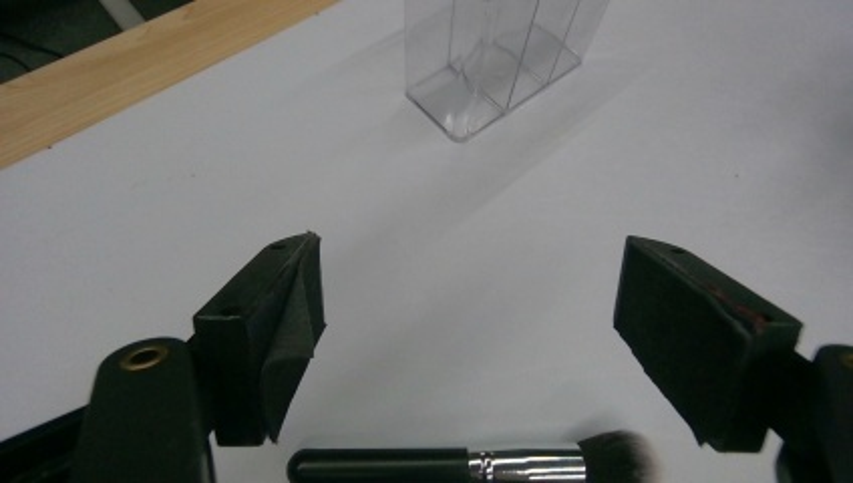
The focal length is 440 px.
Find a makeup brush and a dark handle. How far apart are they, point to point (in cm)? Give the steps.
Makeup brush: pixel (612, 457), depth ≈ 19.0 cm
Dark handle: pixel (318, 465), depth ≈ 18.9 cm
Difference in the image plane ≈ 12.8 cm
Depth difference = 19.0 - 18.9 = 0.1 cm
Straight-line distance = √(difference in the image plane² + depth difference²) = √(12.8² + 0.1²) = 12.8 cm
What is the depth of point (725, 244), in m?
0.264
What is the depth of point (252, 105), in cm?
29.3
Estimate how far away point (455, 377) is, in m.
0.222
